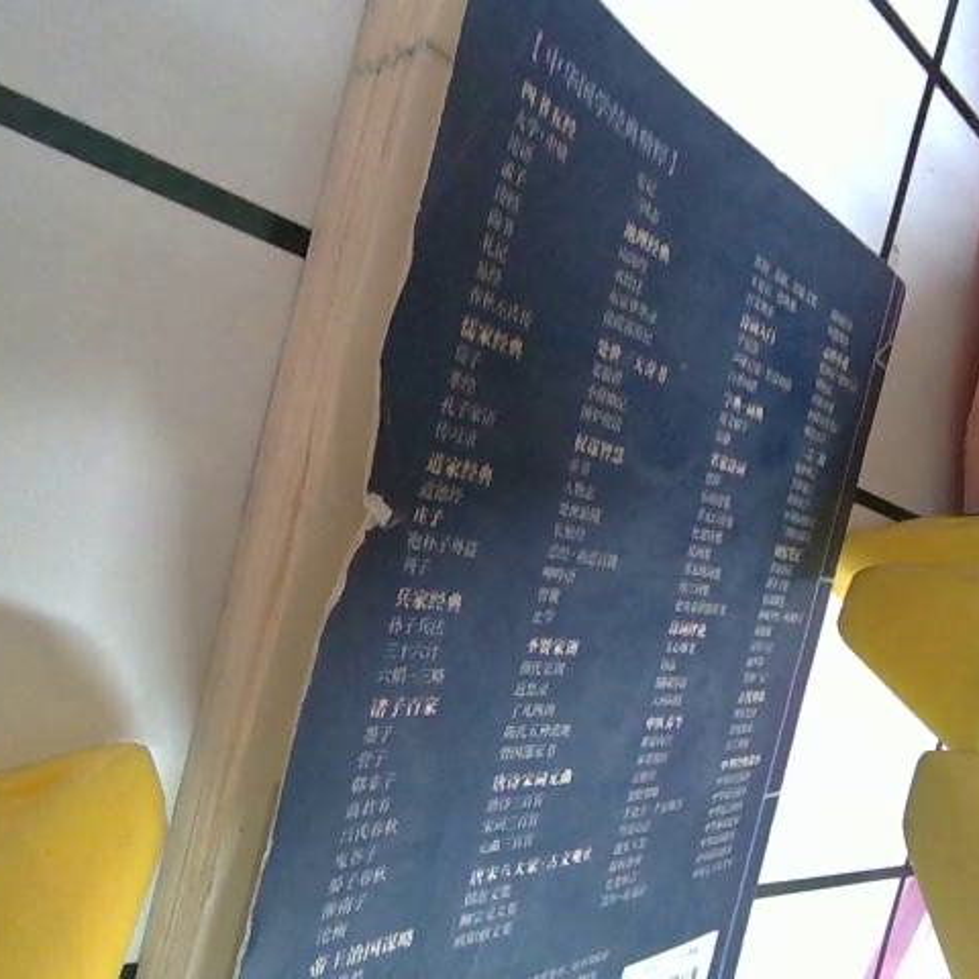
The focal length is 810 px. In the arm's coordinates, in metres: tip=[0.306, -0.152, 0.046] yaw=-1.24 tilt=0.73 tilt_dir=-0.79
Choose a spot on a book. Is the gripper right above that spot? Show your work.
Book: pixel (568, 572)
Spot straight below the gripper: (440, 727)
Offset right in the picture ≈ 0.024 m
Offset up in the picture ≈ 0.017 m
Picture right, in the arm's axes = (cos(yaw), sin(yaw)) = (cos(-1.24), sin(-1.24)) = (0.325, -0.946)
Picture up, in the arm's axes = (-sin(yaw), cos(yaw)) = (0.946, 0.325)
Move = offset right * picture right + offset up * picture up = 0.024 * (0.325, -0.946) + 0.017 * (0.946, 0.325) = (0.024, -0.017) m
Target = tip + move = (0.306, -0.152) + (0.024, -0.017) = (0.330, -0.169) m
Distance to move = sqrt(0.024^2 + (-0.017)^2) = 0.029 m
Lined up (within 0.02 m)? 0.029 >= 0.02, so no
